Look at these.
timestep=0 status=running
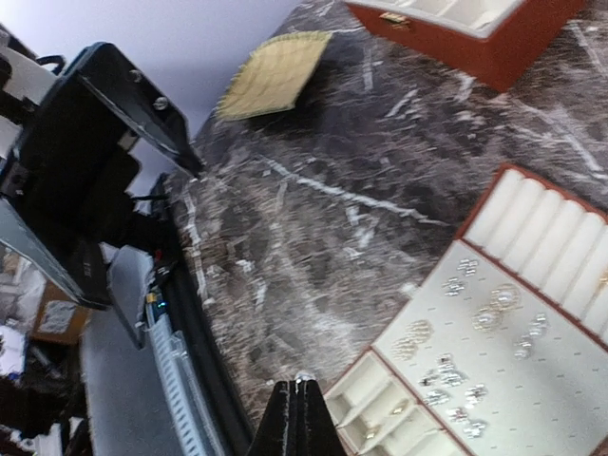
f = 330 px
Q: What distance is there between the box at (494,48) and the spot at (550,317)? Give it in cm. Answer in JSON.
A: {"estimate_cm": 18.6}
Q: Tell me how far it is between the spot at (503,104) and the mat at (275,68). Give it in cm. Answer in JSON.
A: {"estimate_cm": 36.5}
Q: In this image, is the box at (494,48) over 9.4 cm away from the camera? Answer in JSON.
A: {"estimate": true}
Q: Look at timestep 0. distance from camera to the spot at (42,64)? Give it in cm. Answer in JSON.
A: {"estimate_cm": 16.3}
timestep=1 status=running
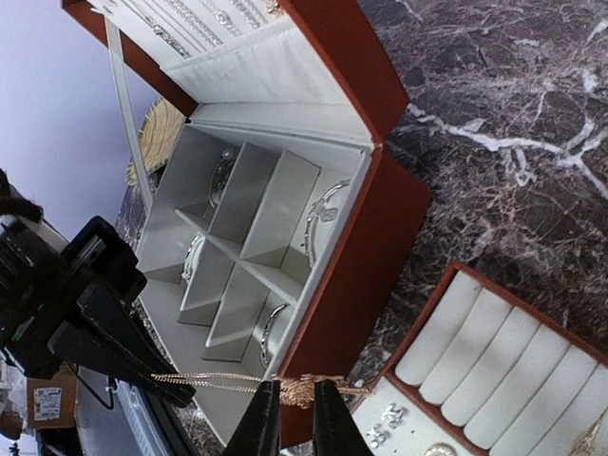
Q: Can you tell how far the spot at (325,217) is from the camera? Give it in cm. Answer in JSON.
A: {"estimate_cm": 21.3}
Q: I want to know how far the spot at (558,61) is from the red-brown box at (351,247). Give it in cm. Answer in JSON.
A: {"estimate_cm": 15.9}
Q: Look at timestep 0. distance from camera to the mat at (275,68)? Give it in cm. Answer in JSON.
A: {"estimate_cm": 47.7}
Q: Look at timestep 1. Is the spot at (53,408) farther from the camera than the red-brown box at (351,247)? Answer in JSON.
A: {"estimate": true}
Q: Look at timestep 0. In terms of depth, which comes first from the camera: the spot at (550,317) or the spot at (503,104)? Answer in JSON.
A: {"estimate": "spot at (550,317)"}
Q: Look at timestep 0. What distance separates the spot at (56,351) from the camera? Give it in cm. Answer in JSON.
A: {"estimate_cm": 282.4}
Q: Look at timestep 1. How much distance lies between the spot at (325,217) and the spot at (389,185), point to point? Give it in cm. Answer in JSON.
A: {"estimate_cm": 7.7}
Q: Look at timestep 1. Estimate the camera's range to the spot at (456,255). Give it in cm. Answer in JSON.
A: {"estimate_cm": 15.2}
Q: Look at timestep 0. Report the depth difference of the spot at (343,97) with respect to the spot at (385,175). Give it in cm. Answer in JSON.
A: {"estimate_cm": 7.7}
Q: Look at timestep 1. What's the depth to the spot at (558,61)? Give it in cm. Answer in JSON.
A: {"estimate_cm": 12.3}
